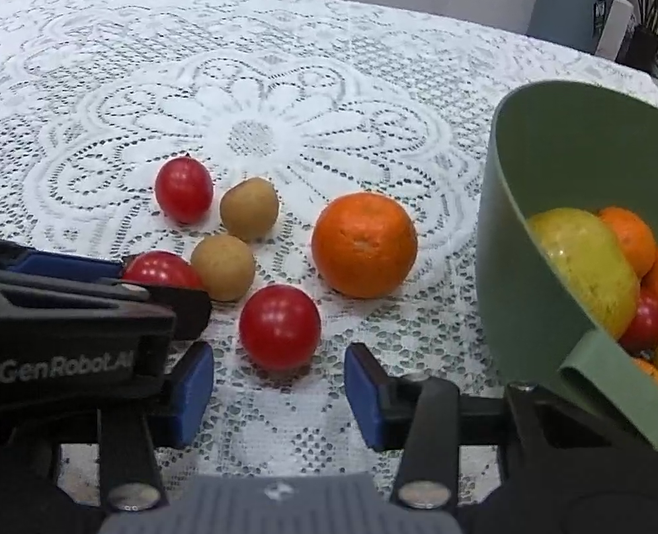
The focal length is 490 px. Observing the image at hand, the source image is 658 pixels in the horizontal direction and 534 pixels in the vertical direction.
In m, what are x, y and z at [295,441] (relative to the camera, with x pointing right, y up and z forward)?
(-0.011, -0.061, 0.166)

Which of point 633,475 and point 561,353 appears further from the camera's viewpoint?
point 561,353

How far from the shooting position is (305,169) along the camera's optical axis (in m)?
0.265

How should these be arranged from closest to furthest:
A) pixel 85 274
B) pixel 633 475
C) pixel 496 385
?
pixel 633 475
pixel 85 274
pixel 496 385

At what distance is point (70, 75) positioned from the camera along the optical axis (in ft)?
1.019

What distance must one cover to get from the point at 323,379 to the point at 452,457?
0.116 meters

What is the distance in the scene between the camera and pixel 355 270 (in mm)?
192

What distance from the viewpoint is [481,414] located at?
0.301ft

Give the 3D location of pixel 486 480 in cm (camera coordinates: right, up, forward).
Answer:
(5.8, -7.8, 16.2)

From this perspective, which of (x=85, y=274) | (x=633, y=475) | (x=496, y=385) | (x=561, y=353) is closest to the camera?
(x=633, y=475)

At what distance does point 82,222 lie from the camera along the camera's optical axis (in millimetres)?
217

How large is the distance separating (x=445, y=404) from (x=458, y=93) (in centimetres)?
31.8

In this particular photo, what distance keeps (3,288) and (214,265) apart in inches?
4.35

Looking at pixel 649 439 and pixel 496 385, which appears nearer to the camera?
pixel 649 439

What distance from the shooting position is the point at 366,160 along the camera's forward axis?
10.90 inches

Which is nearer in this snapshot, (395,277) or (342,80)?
(395,277)

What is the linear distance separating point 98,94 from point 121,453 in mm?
295

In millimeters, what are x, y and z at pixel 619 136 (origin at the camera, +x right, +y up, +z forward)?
(157, 66, 225)

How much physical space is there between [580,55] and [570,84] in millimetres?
358

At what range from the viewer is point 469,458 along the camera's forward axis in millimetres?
166

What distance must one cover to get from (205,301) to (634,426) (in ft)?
0.425

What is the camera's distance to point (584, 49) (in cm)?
133.2

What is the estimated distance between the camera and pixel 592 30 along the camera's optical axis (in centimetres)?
127.1
